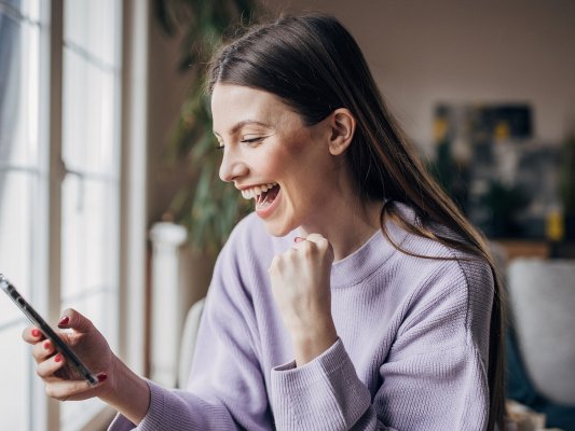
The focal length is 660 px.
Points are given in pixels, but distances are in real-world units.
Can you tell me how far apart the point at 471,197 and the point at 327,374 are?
4521 millimetres

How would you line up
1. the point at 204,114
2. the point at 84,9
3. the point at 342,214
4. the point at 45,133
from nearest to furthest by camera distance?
the point at 342,214 < the point at 45,133 < the point at 84,9 < the point at 204,114

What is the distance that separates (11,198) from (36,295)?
0.28 metres

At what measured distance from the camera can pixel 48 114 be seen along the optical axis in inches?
72.0

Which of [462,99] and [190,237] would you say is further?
[462,99]

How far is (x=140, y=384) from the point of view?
102cm

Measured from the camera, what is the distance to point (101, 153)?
2.71 metres

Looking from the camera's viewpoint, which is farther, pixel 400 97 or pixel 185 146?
pixel 400 97

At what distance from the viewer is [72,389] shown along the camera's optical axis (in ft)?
2.88

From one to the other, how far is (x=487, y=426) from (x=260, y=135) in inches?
22.6

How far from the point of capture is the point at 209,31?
9.69 ft

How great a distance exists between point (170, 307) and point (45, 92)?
5.08 feet

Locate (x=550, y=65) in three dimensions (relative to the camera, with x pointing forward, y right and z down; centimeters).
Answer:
(524, 209, -120)

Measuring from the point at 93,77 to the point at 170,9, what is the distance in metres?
0.95

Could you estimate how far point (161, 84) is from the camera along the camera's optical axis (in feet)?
12.0

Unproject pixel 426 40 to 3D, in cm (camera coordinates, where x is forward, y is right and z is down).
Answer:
(521, 110, -138)

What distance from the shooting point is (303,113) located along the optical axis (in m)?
1.05

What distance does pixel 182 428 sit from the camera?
1062mm

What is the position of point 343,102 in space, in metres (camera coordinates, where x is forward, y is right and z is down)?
(1.09, 0.09, -0.19)

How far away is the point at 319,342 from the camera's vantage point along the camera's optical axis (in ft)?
3.17

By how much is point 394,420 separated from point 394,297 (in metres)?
0.20

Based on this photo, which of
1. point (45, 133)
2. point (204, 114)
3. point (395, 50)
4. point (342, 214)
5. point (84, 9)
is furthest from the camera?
point (395, 50)
